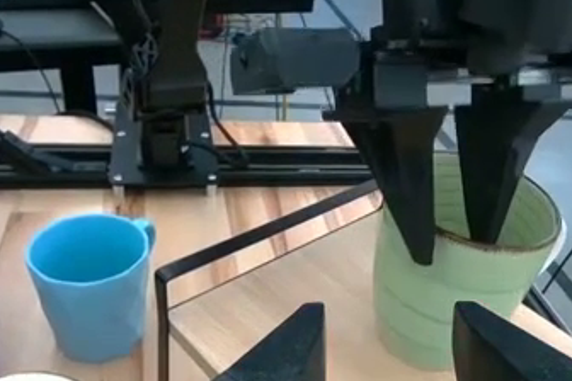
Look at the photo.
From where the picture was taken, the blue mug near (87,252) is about 0.47 m away.
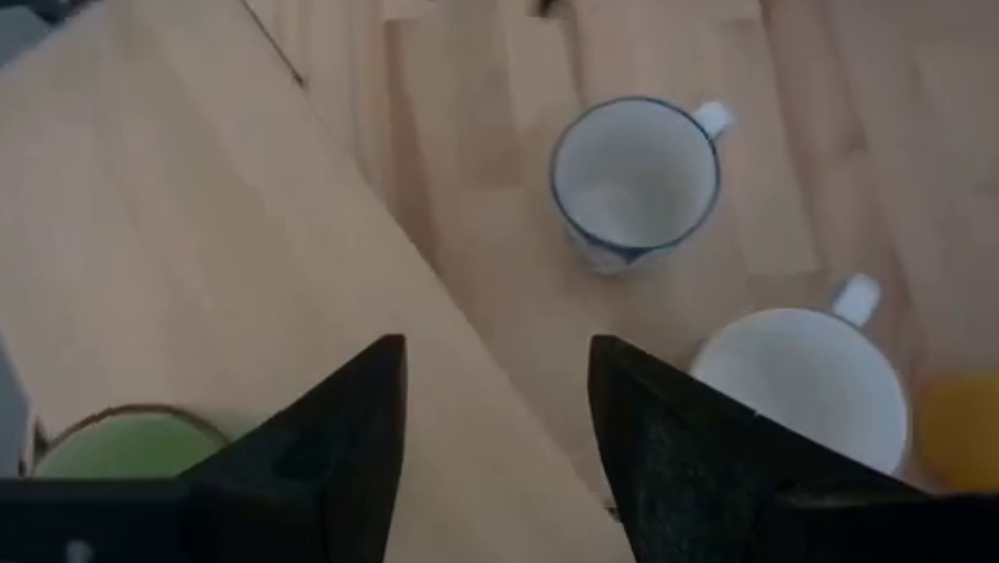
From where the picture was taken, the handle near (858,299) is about 0.38 m away.
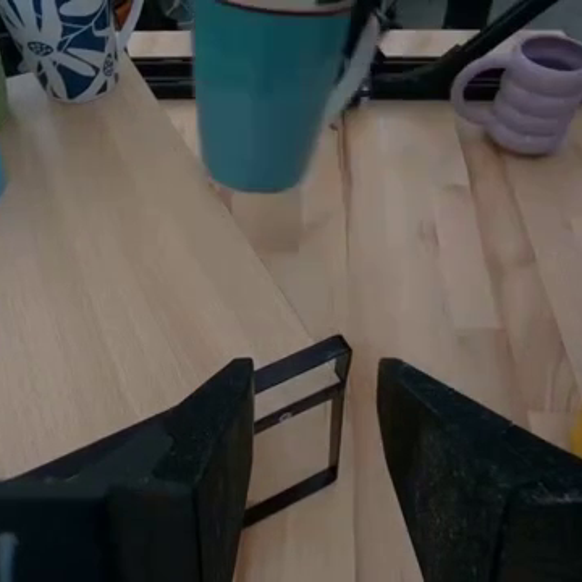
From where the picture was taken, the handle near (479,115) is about 0.61 m away.
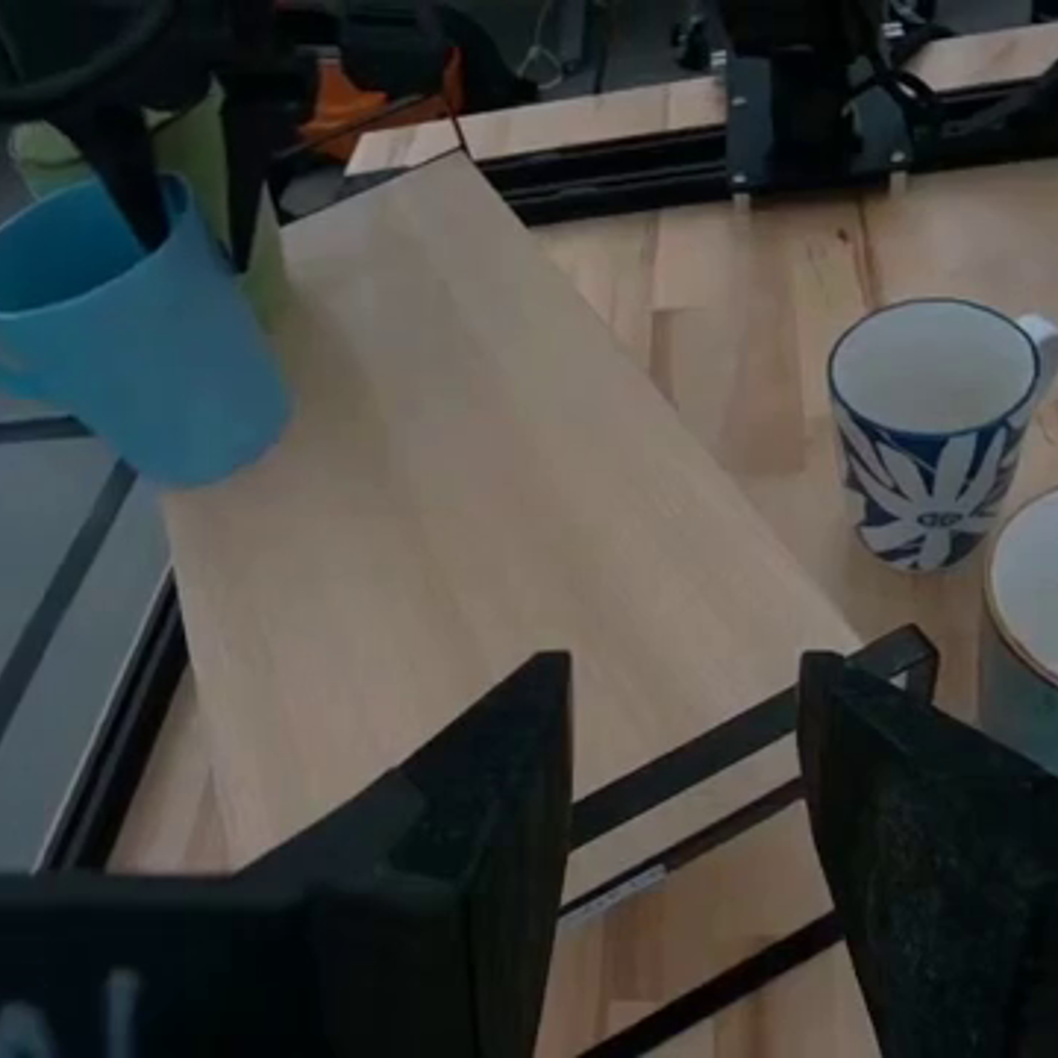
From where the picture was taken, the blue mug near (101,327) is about 0.32 m away.
